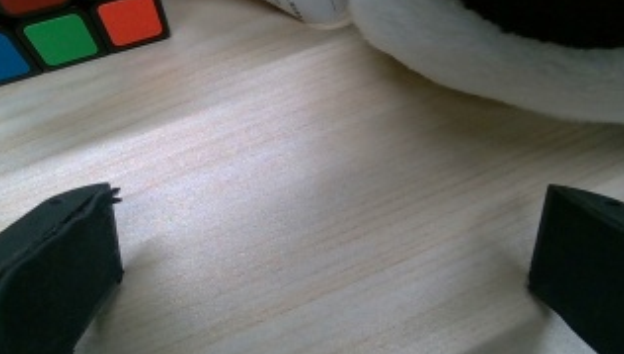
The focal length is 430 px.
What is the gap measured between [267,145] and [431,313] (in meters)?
0.058

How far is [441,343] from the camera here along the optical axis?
9.4 centimetres

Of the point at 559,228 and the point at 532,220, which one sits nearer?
the point at 559,228

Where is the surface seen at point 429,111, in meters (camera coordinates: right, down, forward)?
(0.033, -0.018, 0.123)

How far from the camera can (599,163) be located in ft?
0.382

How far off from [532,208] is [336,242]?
2.04 inches

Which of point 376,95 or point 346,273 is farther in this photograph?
point 376,95

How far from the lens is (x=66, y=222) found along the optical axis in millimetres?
68

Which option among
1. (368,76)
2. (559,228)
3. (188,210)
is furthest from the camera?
(368,76)

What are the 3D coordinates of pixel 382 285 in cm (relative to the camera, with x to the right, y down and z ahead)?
(1.6, 2.5, 9.9)

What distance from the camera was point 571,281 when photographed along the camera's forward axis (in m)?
0.080

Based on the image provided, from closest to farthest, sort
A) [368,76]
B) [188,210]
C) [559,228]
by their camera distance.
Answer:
1. [559,228]
2. [188,210]
3. [368,76]

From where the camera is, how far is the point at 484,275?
0.340ft

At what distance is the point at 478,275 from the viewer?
0.339 ft

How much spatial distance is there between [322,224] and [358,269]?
1.4cm

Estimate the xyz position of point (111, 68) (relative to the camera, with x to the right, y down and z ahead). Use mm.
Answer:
(-59, -32, 124)

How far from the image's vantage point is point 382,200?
4.35 inches

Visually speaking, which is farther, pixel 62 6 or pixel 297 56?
pixel 297 56

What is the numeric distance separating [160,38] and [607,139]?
0.429ft

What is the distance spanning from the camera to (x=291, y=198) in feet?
0.358

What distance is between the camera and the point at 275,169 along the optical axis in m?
0.113

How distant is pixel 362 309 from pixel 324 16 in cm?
8.4

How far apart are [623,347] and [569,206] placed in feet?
0.078
